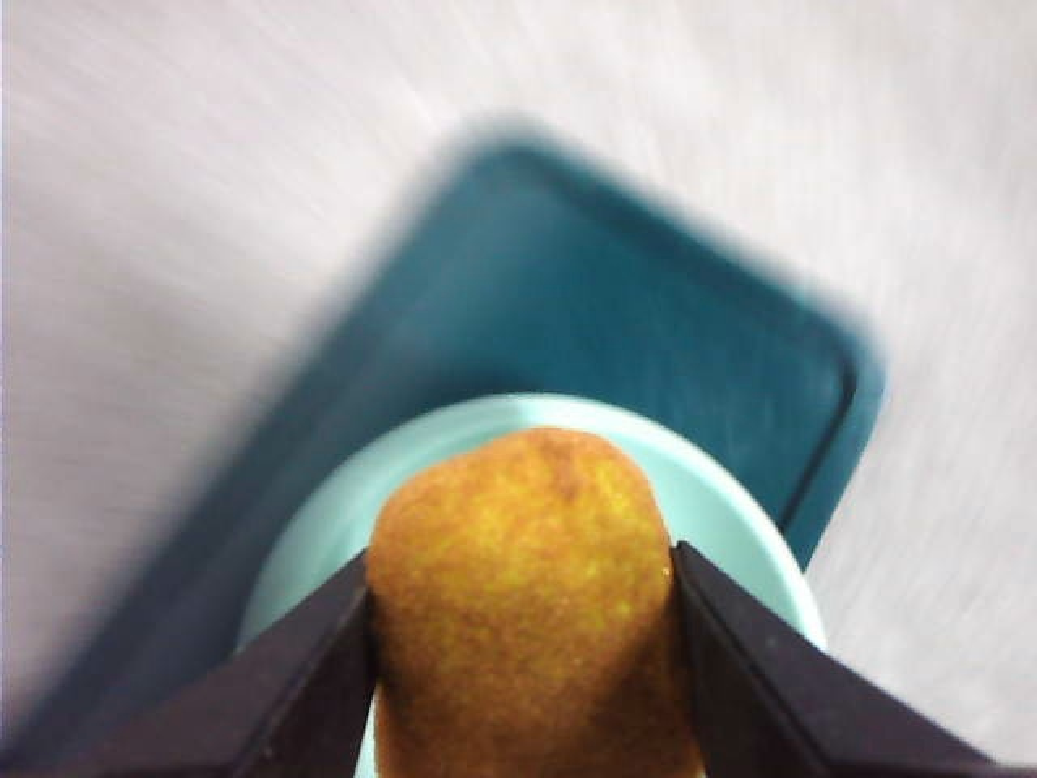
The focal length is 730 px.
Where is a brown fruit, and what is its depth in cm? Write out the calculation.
Position in the image: (520, 568)
Endpoints: (374, 614), (673, 599)
Apparent size = √((673 - 374)² + (614 - 599)²) = 299 px
Physical size ≈ 4.2 cm
Distance = focal length × physical size / apparent size = 730 × 4.2 / 299 = 10.3 cm
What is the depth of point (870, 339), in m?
0.241
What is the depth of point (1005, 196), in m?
0.264
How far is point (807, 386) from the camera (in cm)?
23.3
